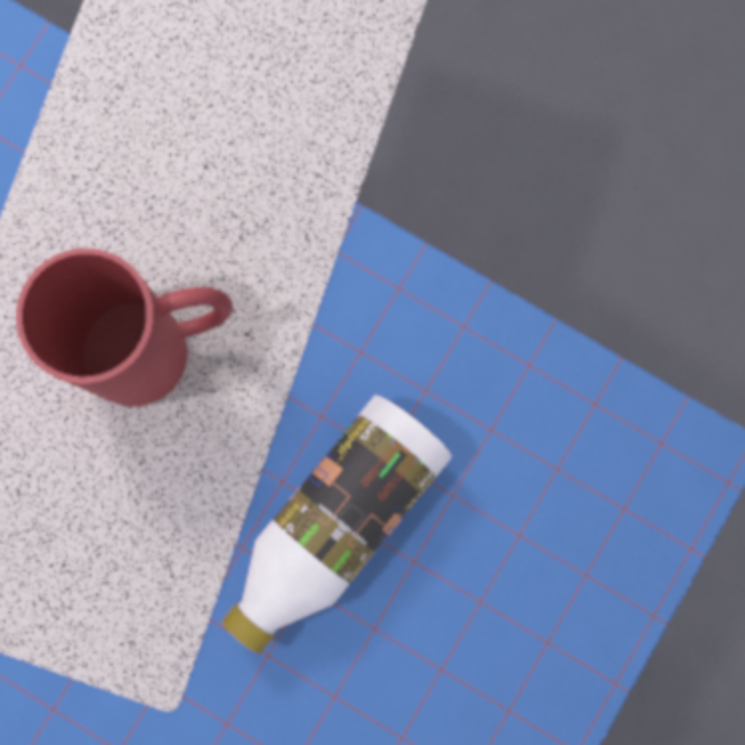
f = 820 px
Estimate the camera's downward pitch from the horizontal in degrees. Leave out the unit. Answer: 81
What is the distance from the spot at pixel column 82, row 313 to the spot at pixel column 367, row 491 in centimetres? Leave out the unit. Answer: 20.0
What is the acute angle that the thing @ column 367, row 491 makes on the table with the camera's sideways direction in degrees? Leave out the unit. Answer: 51
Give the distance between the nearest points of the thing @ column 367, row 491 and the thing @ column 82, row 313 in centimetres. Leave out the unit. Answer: 9.5
